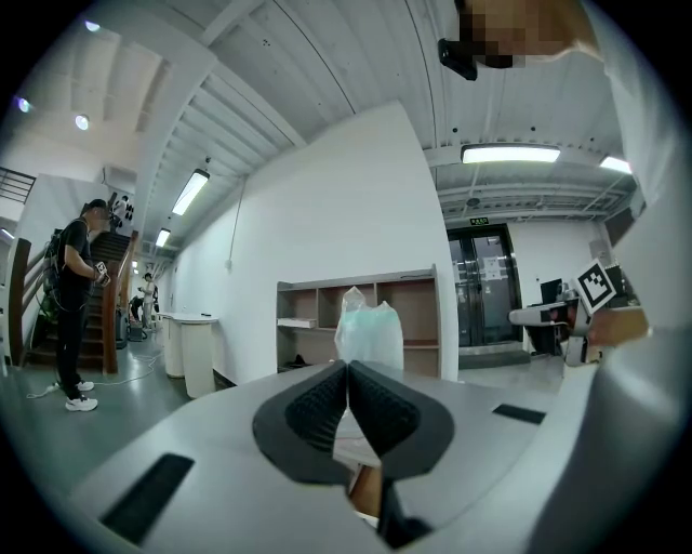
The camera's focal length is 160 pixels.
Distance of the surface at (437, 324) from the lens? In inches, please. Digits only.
23.4
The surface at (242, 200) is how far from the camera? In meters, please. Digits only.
1.759
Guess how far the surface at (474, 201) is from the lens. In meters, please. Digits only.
1.919
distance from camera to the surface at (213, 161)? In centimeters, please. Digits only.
149.4
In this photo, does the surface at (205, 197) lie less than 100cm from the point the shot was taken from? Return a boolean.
False
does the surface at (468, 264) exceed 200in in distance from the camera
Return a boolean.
False
